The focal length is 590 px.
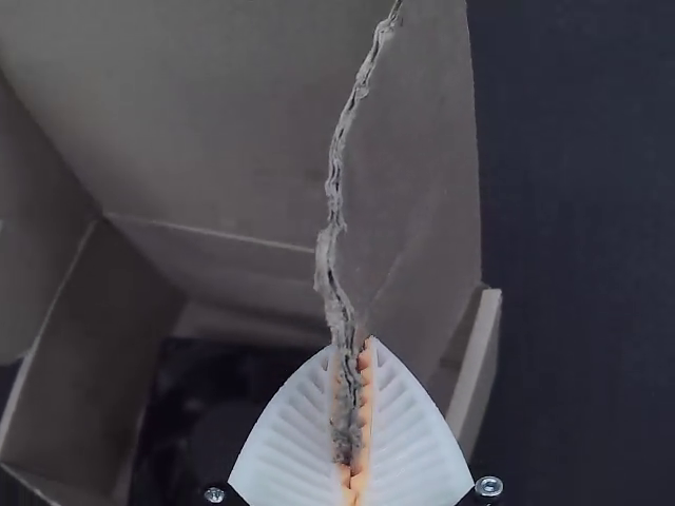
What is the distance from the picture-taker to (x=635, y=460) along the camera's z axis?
224mm

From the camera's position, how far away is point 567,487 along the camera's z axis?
0.744ft

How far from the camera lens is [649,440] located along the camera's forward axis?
8.91 inches

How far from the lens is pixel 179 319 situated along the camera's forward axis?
319 mm

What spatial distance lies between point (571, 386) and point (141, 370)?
0.725ft

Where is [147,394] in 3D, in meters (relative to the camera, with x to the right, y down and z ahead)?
(-0.110, 0.072, 0.300)

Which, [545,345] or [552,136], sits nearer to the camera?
[545,345]

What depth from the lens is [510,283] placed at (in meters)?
0.283

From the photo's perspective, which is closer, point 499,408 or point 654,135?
point 499,408

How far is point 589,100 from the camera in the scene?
1.077 feet

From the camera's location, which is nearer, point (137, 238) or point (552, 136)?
point (137, 238)

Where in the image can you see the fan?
(207, 416)

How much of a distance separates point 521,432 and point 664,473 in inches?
3.12

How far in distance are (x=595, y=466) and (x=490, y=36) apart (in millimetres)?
296

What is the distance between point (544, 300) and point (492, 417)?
0.065 metres

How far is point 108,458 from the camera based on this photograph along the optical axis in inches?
10.65

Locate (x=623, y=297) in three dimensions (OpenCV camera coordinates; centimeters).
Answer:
(14.1, 1.6, 26.4)

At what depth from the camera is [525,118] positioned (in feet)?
1.089
